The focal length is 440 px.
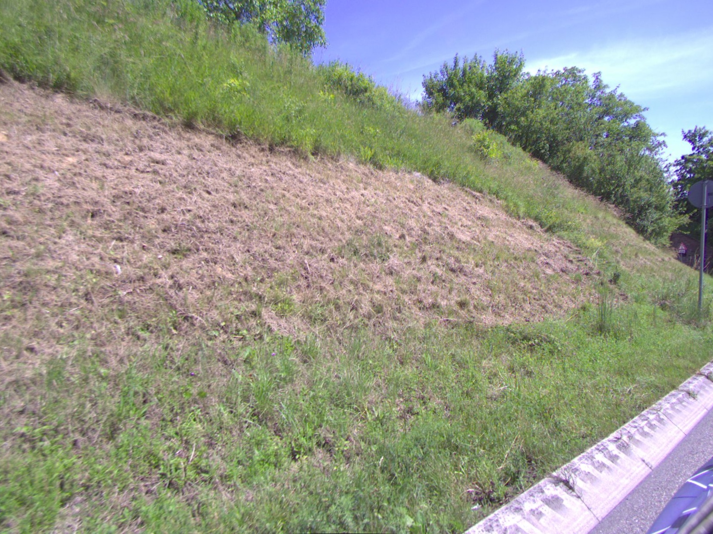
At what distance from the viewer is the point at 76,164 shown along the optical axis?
14.8ft

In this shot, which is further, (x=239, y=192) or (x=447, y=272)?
(x=447, y=272)

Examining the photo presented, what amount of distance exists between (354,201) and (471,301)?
2.41 meters

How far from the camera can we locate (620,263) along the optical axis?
10.9 m

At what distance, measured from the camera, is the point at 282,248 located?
503cm

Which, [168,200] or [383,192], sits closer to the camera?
[168,200]

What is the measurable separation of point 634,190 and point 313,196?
2275cm

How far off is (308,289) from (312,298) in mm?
203

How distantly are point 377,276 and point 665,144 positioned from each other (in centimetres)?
3547

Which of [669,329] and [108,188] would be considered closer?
[108,188]

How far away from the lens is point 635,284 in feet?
33.4

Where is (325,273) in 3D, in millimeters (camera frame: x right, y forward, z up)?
(-353, 4955, -63)

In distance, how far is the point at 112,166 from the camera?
15.8ft

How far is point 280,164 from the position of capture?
6.89 meters

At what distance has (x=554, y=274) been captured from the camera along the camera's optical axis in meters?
8.35

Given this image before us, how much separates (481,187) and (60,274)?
31.6 feet

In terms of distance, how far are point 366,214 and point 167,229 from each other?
128 inches

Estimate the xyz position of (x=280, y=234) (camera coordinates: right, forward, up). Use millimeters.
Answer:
(-901, 5236, 368)

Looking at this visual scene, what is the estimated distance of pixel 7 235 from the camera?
3393 mm

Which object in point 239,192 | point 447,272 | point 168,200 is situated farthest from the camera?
point 447,272

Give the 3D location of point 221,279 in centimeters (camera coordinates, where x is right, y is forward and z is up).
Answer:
(-128, 415, -12)

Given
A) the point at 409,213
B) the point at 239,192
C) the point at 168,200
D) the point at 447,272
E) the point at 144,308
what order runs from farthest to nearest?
the point at 409,213 > the point at 447,272 > the point at 239,192 > the point at 168,200 > the point at 144,308

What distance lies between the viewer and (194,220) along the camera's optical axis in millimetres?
4653
